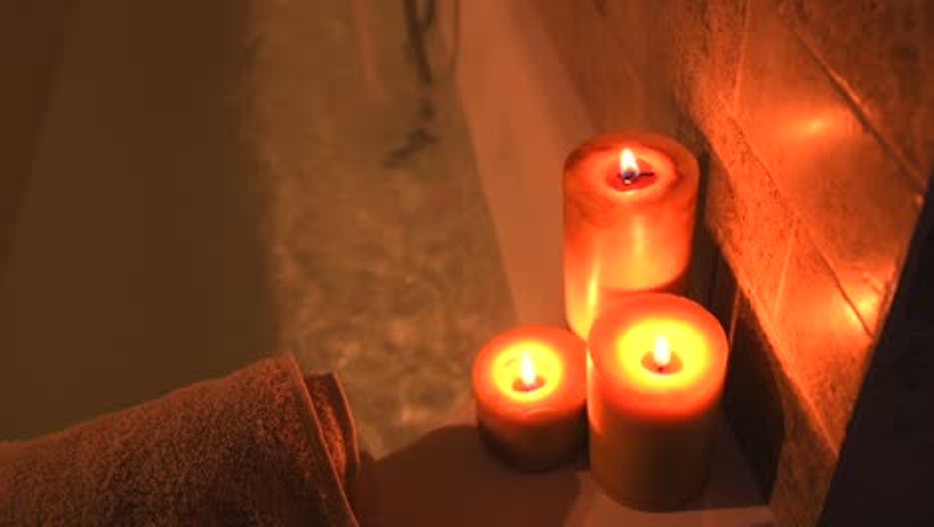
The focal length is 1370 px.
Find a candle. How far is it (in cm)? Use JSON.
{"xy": [653, 398], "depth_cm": 68.4}
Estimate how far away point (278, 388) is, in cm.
64.5
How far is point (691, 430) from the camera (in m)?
0.695
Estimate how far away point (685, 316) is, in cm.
71.0
